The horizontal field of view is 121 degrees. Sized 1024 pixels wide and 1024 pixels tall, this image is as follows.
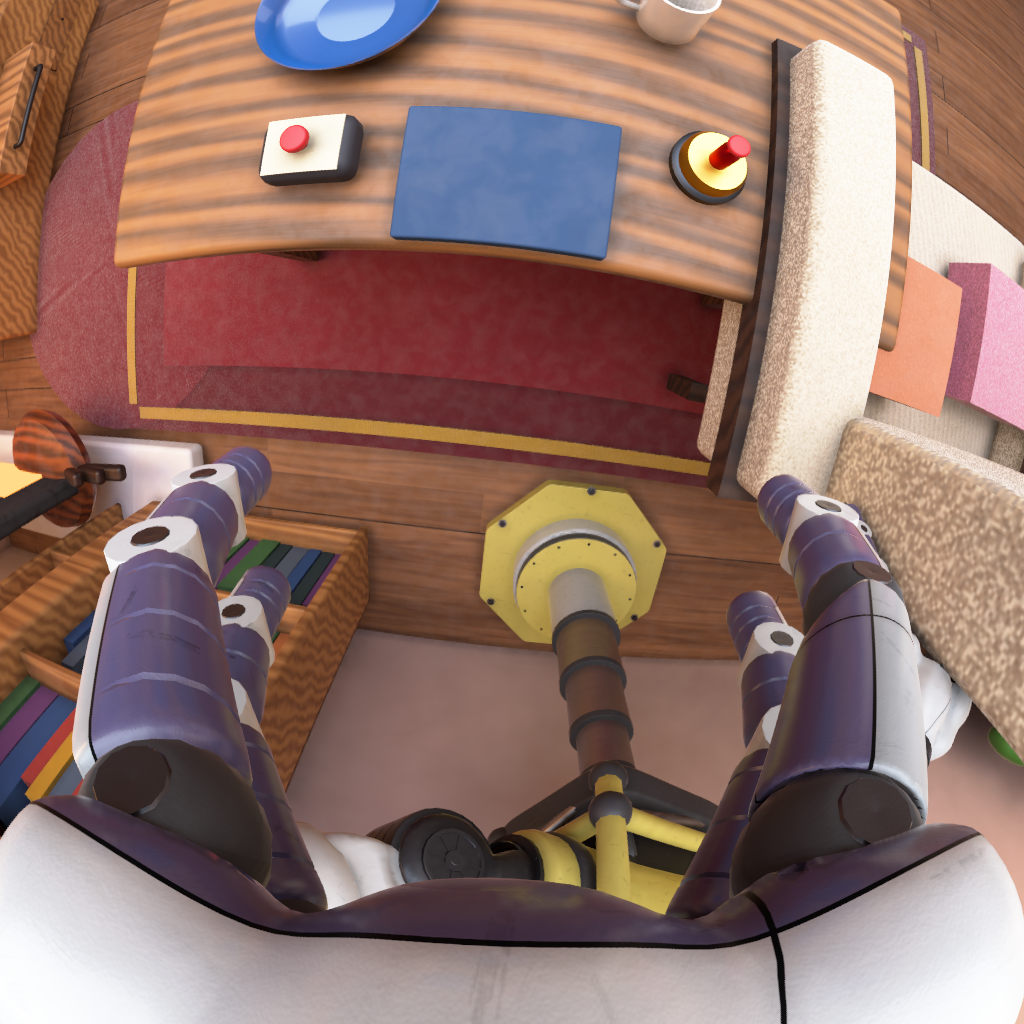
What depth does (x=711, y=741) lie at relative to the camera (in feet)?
4.226

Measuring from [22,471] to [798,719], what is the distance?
1915mm

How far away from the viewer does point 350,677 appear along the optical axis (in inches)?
54.82

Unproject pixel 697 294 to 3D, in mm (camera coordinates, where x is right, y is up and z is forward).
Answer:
(504, 591, 1155)

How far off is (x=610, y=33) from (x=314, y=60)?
0.390 m

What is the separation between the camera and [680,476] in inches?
53.87

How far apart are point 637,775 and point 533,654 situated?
104.2cm

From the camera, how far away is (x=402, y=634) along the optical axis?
5.346 ft

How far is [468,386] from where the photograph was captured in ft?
4.183

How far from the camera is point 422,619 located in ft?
5.257

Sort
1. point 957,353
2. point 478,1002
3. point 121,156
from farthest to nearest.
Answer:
1. point 121,156
2. point 957,353
3. point 478,1002

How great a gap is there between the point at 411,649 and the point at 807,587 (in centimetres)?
157.2

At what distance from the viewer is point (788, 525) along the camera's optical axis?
0.529 ft

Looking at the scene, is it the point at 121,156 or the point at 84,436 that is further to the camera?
the point at 84,436

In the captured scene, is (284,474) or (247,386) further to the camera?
(284,474)

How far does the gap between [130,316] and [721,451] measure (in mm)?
1727

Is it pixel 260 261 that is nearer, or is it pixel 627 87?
pixel 627 87

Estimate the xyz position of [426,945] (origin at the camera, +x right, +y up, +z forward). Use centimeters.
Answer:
(-0.7, -3.4, 2.7)

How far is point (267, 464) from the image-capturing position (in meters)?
0.186

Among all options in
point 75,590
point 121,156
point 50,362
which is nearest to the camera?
point 75,590

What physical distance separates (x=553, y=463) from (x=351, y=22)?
1.155 metres

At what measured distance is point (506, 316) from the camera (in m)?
1.193

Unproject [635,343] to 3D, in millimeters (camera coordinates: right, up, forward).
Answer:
(331, 452, 1214)
